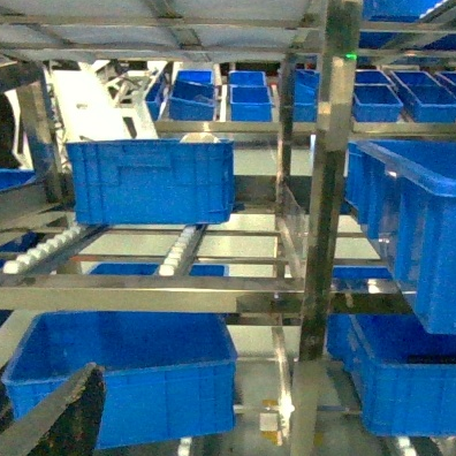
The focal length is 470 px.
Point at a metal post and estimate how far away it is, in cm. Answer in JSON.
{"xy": [37, 114], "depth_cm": 115.6}
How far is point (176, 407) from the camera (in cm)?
88.6
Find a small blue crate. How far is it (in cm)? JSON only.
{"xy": [129, 181], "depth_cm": 91.6}
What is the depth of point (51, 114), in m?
1.17
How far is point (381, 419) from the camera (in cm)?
93.6
